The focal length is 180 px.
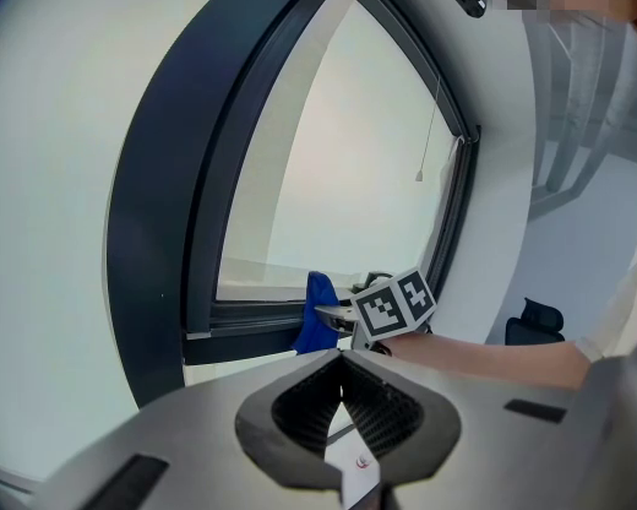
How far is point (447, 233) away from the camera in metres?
0.663

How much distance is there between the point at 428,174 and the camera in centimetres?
56.7

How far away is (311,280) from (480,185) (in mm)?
834

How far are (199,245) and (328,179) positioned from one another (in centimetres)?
26.9

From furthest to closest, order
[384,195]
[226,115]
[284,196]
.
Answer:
[384,195], [284,196], [226,115]

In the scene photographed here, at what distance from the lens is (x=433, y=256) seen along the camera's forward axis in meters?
0.701

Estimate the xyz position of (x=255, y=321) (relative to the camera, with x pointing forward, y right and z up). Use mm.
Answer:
(277, -100, -104)

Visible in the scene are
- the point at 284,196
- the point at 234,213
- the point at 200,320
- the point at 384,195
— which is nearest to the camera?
the point at 200,320

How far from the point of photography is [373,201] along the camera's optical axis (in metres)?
0.448

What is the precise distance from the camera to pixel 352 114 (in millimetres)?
340

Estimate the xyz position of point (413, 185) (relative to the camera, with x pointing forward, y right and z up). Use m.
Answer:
(0.531, 0.303, 0.227)

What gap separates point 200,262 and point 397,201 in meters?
0.510

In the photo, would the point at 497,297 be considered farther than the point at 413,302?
Yes

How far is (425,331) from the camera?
0.204 m

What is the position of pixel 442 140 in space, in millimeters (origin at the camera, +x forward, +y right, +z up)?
(578, 488, 469)

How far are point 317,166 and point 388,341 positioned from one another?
32.3 centimetres

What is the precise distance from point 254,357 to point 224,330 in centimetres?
9.6

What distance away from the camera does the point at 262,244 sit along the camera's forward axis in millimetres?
325

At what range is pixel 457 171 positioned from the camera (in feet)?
2.094

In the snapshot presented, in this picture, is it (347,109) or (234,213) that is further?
(347,109)

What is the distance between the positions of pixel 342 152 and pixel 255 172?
187 mm

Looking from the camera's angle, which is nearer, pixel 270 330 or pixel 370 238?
pixel 270 330

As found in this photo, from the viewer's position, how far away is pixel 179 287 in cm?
17.0
